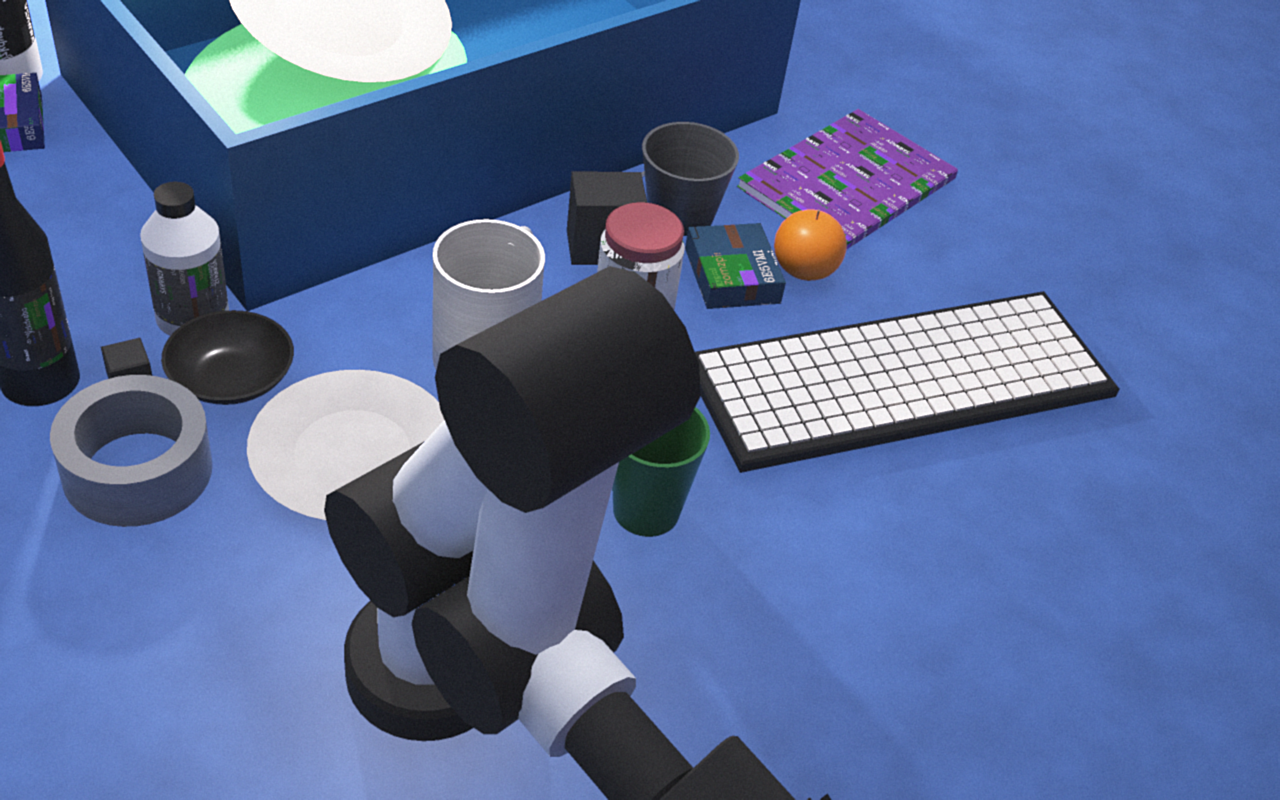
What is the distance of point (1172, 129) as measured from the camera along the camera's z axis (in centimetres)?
158.2

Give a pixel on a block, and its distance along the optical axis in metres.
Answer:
[126,359], 1.142 metres

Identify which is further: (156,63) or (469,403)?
(156,63)

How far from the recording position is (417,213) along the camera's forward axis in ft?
4.228

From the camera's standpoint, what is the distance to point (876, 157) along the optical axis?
4.818 ft

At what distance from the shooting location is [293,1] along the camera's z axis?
1.405 m

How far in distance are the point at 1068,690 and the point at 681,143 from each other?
0.617 m

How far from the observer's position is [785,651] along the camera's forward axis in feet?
3.454

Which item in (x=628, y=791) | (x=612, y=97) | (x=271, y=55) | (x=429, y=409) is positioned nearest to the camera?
(x=628, y=791)

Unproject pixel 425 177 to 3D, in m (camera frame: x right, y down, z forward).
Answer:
(-0.186, -0.193, 1.266)

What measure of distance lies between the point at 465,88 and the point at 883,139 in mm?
475

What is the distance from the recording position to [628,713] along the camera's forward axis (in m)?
0.821

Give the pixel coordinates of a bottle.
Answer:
[182, 259]

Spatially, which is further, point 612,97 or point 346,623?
point 612,97

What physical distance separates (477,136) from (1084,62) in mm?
769

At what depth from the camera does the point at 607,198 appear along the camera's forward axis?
128.4 cm

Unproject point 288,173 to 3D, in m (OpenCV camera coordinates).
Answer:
(-0.281, -0.181, 1.169)

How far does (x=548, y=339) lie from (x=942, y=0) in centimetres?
122.5

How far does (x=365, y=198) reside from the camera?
1238 millimetres
